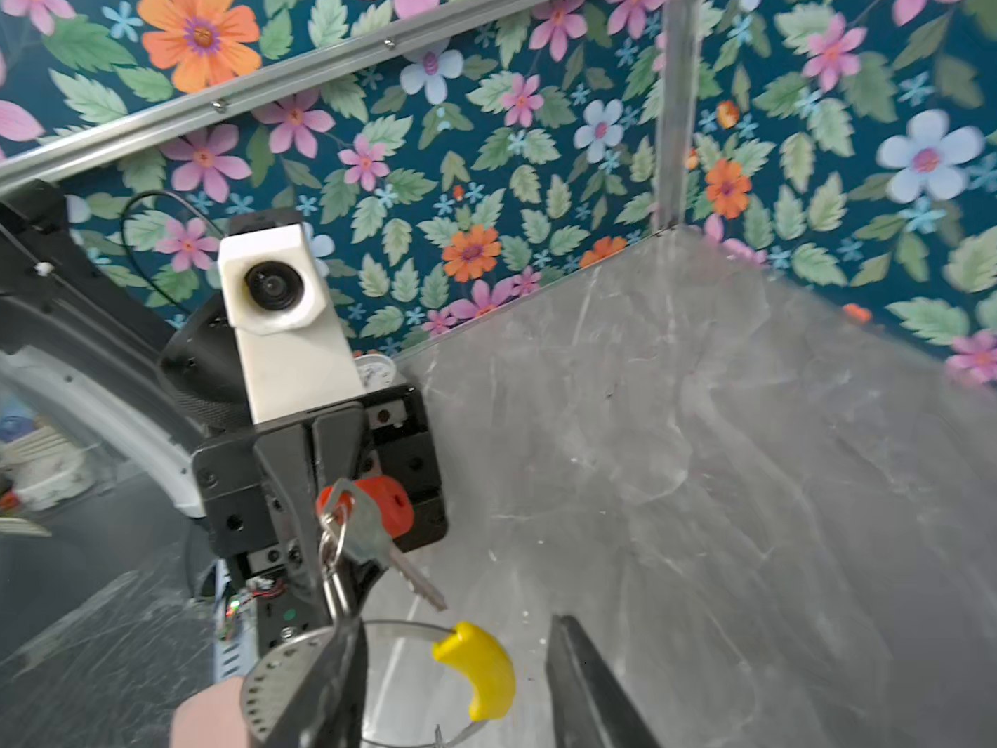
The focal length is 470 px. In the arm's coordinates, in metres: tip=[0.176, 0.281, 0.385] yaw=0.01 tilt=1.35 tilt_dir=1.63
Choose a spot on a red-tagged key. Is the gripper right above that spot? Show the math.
Red-tagged key: at (378, 527)
Spot straight below the gripper: below the picture
Error right in the picture: about -0.032 m
Error up in the picture: about 0.048 m
Picture right, in the arm's axes = (cos(yaw), sin(yaw)) = (cos(0.01), sin(0.01)) = (1.000, 0.010)
Picture up, in the arm's axes = (-sin(yaw), cos(yaw)) = (-0.010, 1.000)
Move = error right * picture right + error up * picture up = -0.032 * (1.000, 0.010) + 0.048 * (-0.010, 1.000) = (-0.032, 0.048) m
Goal = tip + move = (0.176, 0.281) + (-0.032, 0.048) = (0.144, 0.329) m
Distance to move = sqrt((-0.032)^2 + 0.048^2) = 0.058 m
Lined up (within 0.02 m)? 0.058 >= 0.02, so no
